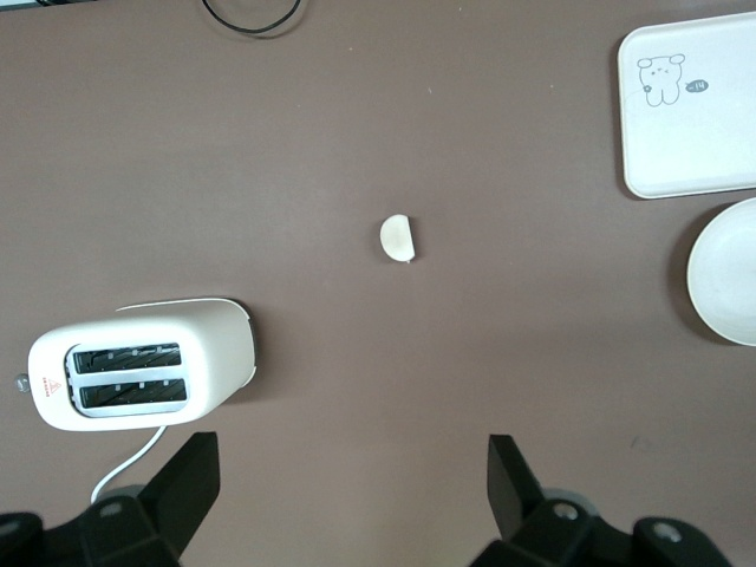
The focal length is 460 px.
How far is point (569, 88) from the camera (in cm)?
60.7
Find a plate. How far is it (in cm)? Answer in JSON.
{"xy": [723, 254], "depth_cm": 60.8}
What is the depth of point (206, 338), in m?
0.519
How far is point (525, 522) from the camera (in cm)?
10.6
